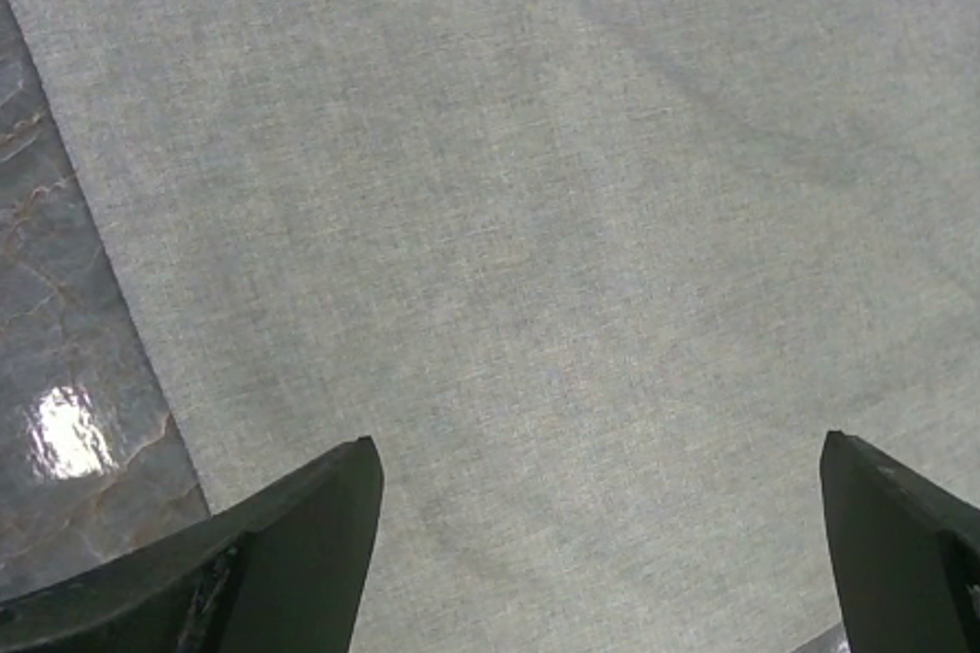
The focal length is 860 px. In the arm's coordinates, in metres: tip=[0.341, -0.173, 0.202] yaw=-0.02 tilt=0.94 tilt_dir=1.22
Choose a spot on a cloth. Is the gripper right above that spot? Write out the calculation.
Cloth: pixel (587, 163)
Spot straight below the gripper: (400, 393)
Offset right in the picture ≈ 0.075 m
Offset up in the picture ≈ 0.091 m
Picture right, in the arm's axes = (cos(yaw), sin(yaw)) = (cos(-0.02), sin(-0.02)) = (1.000, -0.020)
Picture up, in the arm's axes = (-sin(yaw), cos(yaw)) = (0.020, 1.000)
Move = offset right × picture right + offset up × picture up = 0.075 × (1.000, -0.020) + 0.091 × (0.020, 1.000) = (0.077, 0.089) m
New position = tip + move = (0.341, -0.173) + (0.077, 0.089) = (0.418, -0.084) m
Length of the move = √(0.077² + 0.089²) = 0.118 m
Lined up (within 0.02 m)? 0.118 ≥ 0.02, so no
